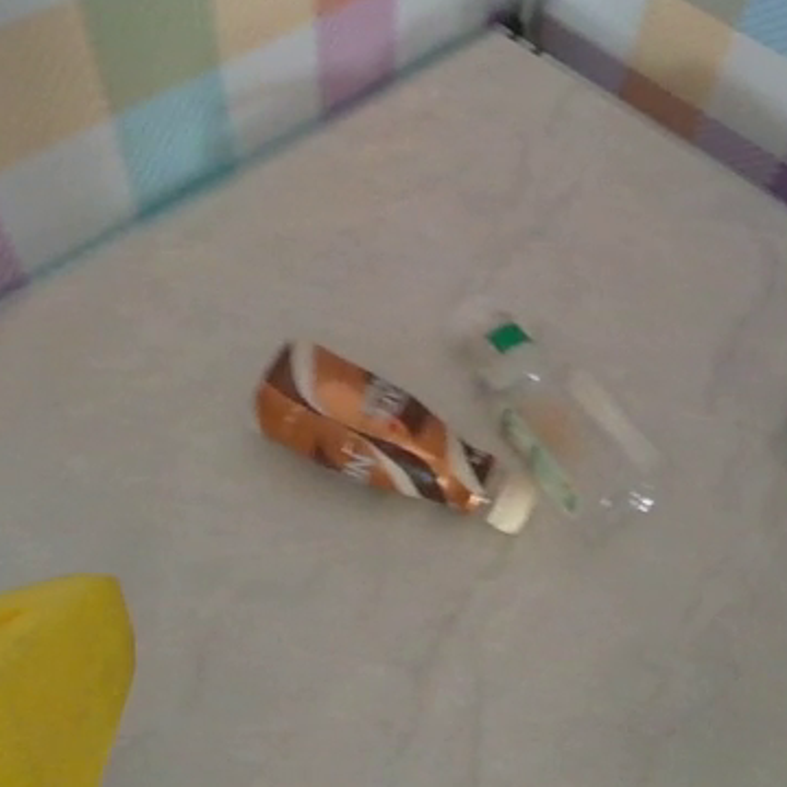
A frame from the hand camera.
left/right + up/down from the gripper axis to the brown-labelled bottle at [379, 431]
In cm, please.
Aligning the claw with the brown-labelled bottle at [379, 431] in the gripper's frame takes 6.1 cm to the left and 19.8 cm down.
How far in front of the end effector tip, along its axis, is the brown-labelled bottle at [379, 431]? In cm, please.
About 31.9 cm.
